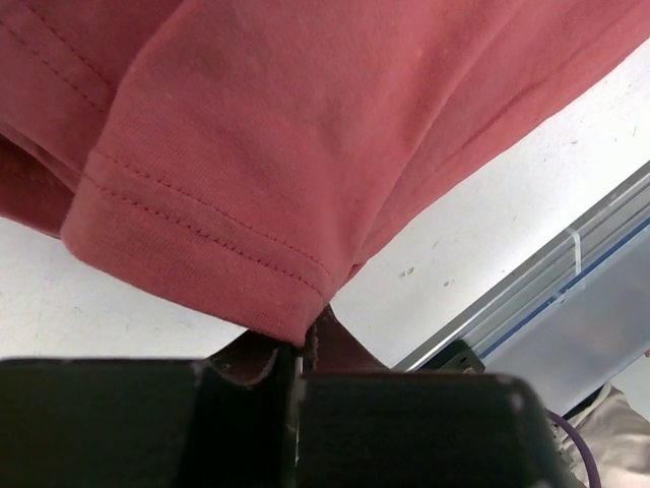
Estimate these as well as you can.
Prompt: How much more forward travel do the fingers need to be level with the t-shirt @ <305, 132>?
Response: 0.006 m

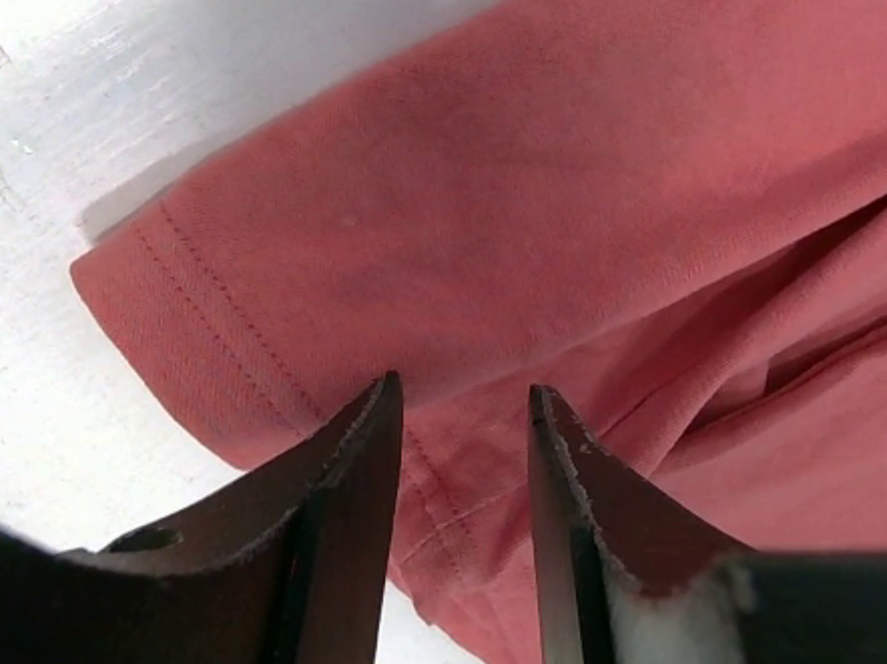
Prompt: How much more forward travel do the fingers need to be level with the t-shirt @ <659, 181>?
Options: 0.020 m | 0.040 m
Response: 0.040 m

